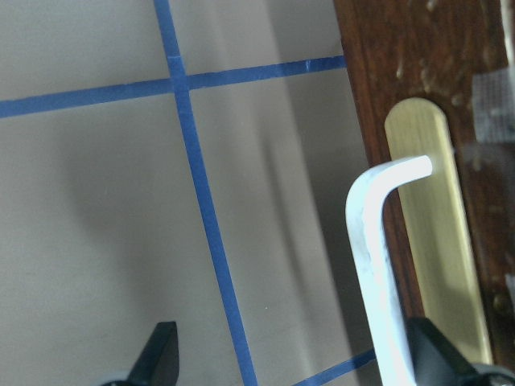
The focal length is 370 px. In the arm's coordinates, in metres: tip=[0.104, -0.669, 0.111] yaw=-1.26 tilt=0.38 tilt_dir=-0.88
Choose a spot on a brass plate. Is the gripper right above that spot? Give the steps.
Brass plate: at (438, 241)
Where the gripper would land: (223, 278)
Gap right in the picture ≈ 0.055 m
Gap up in the picture ≈ 0.037 m
Picture right, in the arm's axes = (cos(yaw), sin(yaw)) = (cos(-1.26), sin(-1.26)) = (0.306, -0.952)
Picture up, in the arm's axes = (-sin(yaw), cos(yaw)) = (0.952, 0.306)
Move = gap right × picture right + gap up × picture up = 0.055 × (0.306, -0.952) + 0.037 × (0.952, 0.306) = (0.052, -0.041) m
New position = tip + move = (0.104, -0.669) + (0.052, -0.041) = (0.156, -0.710) m
Distance to move = √(0.052² + (-0.041)²) = 0.066 m
Lined up (within 0.02 m)? 0.066 ≥ 0.02, so no
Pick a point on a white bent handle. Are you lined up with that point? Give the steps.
White bent handle: at (372, 264)
Where the gripper would land: (223, 278)
Gap right in the picture ≈ 0.021 m
Gap up in the picture ≈ 0.030 m
Picture right, in the arm's axes = (cos(yaw), sin(yaw)) = (cos(-1.26), sin(-1.26)) = (0.306, -0.952)
Picture up, in the arm's axes = (-sin(yaw), cos(yaw)) = (0.952, 0.306)
Move = gap right × picture right + gap up × picture up = 0.021 × (0.306, -0.952) + 0.030 × (0.952, 0.306) = (0.035, -0.011) m
New position = tip + move = (0.104, -0.669) + (0.035, -0.011) = (0.139, -0.680) m
Distance to move = √(0.035² + (-0.011)²) = 0.037 m
Lined up (within 0.02 m)? 0.037 ≥ 0.02, so no
